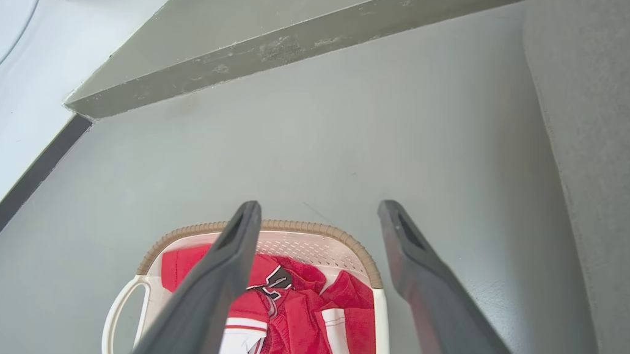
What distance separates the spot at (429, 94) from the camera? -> 0.431 meters.
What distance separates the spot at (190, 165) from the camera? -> 0.558 meters.
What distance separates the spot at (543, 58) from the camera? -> 0.249 meters.
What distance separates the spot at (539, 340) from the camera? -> 0.280 meters.
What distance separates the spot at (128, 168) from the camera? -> 0.625 meters.
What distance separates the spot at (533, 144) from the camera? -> 0.354 meters.
